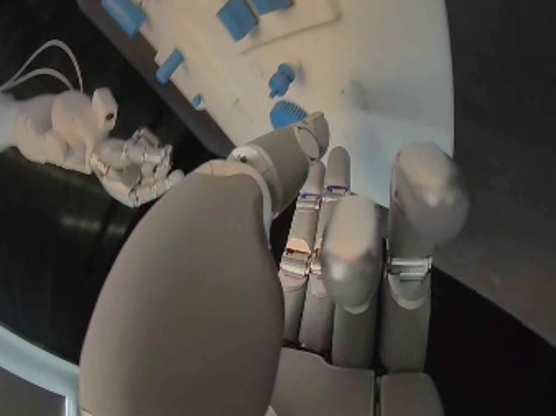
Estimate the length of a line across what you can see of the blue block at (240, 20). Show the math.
Physical size: about 2.1 cm
Opposite edges: (227, 2), (248, 32)
Size in pixels = sqrt((248 - 227)^2 + (32 - 2)^2) = 37 px
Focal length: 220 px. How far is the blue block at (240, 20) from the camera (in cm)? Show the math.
Distance = focal length * physical size / size in pixels = 220 * 2.1 / 37 = 12.5 cm
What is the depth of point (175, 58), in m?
0.237
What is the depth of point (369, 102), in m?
0.131
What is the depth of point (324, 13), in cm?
9.6
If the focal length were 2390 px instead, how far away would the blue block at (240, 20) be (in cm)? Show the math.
Distance = focal length * physical size / size in pixels = 2390 * 2.1 / 37 = 135.6 cm
